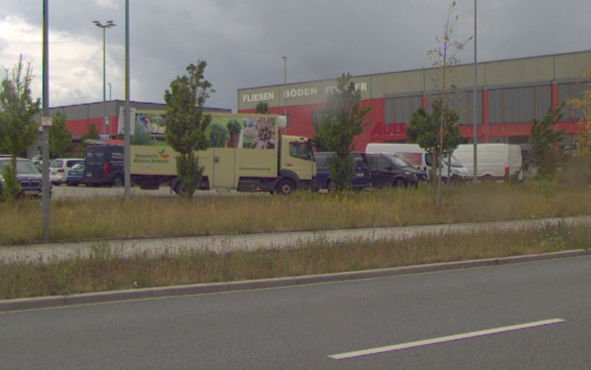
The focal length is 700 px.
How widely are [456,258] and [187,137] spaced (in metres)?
13.7

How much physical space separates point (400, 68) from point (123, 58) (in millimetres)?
56720

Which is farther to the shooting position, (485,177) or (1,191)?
(485,177)

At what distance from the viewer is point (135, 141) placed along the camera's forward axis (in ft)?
92.2

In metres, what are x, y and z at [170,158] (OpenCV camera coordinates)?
(-5.13, -1.04, 28.45)

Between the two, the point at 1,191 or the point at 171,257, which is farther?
the point at 1,191

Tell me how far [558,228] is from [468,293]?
7549 millimetres

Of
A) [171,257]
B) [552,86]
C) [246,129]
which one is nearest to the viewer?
[171,257]

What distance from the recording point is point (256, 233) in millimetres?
15422

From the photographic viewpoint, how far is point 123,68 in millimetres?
23440

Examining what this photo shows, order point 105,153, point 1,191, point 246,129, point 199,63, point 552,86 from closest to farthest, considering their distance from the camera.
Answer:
1. point 1,191
2. point 199,63
3. point 246,129
4. point 105,153
5. point 552,86

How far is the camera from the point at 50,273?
28.3 ft

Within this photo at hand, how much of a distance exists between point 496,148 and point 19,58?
93.8 feet

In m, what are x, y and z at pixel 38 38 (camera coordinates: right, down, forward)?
(-5.19, -2.83, 13.79)

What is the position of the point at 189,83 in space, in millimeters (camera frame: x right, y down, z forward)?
(-3791, -3458, 24646)

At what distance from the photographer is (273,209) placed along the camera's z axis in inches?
795

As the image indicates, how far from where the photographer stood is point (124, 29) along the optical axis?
77.1ft

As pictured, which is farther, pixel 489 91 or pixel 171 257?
pixel 489 91

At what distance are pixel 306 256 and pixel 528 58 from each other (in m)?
61.8

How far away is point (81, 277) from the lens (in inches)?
372

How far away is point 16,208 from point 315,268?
956 cm

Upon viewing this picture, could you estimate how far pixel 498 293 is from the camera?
885cm

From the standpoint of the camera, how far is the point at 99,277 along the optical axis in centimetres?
948
